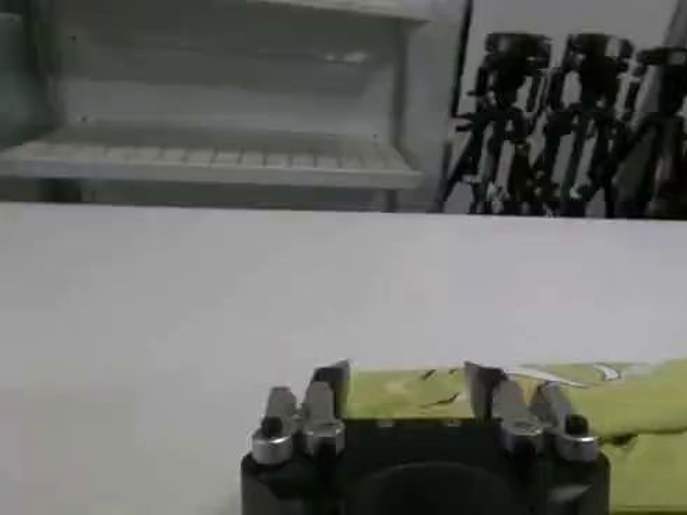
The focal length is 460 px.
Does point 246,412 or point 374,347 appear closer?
point 246,412

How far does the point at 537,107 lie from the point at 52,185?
4.107 ft

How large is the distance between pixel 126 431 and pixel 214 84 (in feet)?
3.90

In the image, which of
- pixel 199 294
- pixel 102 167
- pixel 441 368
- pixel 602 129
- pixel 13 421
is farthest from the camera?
pixel 602 129

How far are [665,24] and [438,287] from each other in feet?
5.79

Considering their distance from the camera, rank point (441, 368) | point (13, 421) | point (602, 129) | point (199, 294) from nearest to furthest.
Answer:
point (13, 421) → point (441, 368) → point (199, 294) → point (602, 129)

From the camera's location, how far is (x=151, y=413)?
284mm

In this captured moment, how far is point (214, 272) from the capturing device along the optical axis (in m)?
0.45

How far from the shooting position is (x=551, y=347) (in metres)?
0.36

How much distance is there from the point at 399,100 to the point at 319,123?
0.24 meters

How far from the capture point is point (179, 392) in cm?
30.1

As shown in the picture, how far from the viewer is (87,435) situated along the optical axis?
0.27 metres

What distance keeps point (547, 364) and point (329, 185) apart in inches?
30.54

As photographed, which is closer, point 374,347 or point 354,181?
point 374,347

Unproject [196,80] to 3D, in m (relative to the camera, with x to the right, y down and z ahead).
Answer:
(-0.391, -0.475, 1.279)

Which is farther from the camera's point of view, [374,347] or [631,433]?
[374,347]

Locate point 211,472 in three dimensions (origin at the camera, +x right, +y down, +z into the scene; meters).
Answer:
(-0.069, 0.113, 0.247)

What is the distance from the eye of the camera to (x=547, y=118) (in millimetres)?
1200

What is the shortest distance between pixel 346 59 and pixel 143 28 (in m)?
0.52

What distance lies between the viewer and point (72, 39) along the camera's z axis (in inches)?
47.50

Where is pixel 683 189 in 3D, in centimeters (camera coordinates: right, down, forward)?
(100.7, -20.2, 128.1)

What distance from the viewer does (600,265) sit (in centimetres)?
52.0

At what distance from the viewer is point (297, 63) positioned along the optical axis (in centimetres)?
129.2
